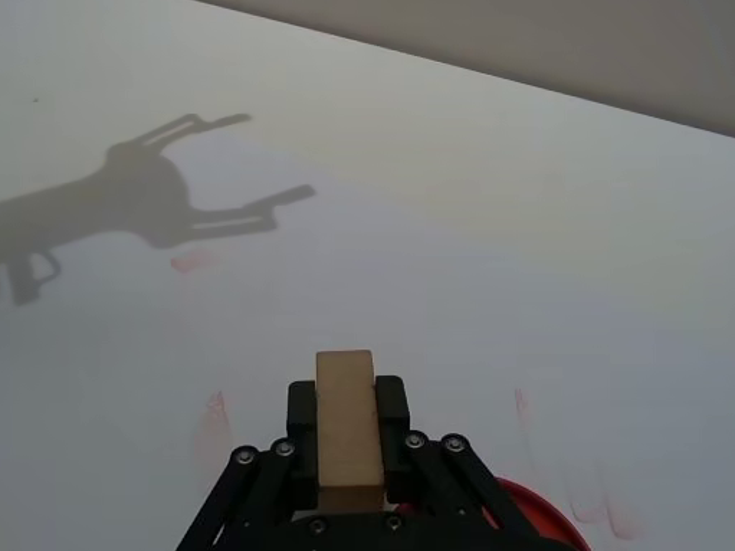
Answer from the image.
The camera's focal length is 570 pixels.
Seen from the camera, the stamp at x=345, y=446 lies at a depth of 14.9 cm.
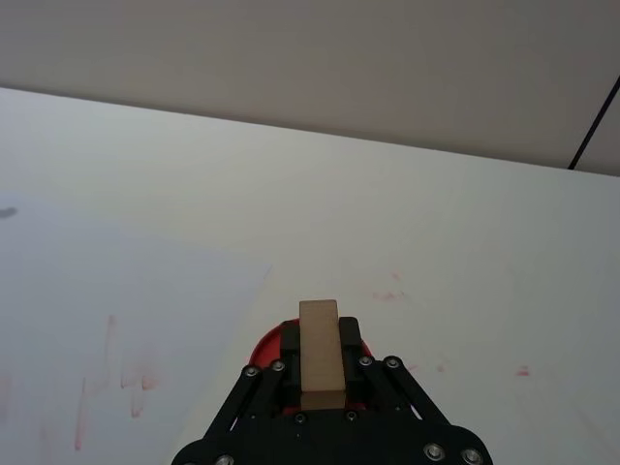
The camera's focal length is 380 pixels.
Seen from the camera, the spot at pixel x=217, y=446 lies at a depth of 9.9 cm.
